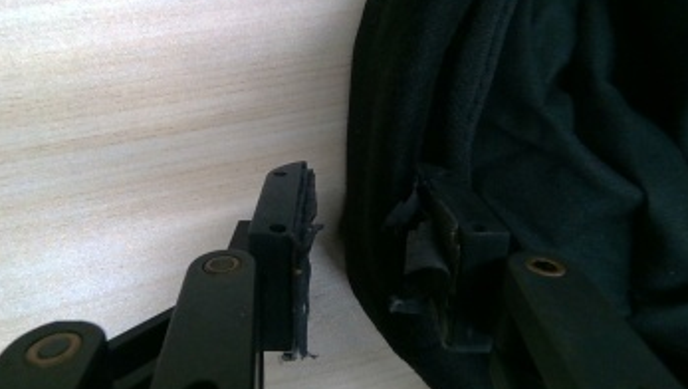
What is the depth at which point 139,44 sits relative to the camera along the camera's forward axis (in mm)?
124

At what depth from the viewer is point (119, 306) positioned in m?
0.135

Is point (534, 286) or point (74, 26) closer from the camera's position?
point (534, 286)

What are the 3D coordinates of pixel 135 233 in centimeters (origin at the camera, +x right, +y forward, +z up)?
(-6.6, 13.2, -1.2)

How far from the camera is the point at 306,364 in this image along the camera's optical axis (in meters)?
0.158

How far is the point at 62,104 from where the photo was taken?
0.120m

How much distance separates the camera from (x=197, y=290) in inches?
2.55

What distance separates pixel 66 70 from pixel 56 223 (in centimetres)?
4.5

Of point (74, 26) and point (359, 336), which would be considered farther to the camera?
point (359, 336)

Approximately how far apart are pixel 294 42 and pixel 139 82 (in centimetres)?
5.0

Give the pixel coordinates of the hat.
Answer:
(587,120)

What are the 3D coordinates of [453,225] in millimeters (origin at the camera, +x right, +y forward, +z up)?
(20, 82, -6)

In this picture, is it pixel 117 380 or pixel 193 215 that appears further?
pixel 193 215

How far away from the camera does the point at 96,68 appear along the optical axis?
12.1cm

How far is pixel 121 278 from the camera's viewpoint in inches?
5.25

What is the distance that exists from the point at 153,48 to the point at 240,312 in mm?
98

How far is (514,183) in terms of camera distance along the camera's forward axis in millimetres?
164

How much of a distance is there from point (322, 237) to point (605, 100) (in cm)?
12.2
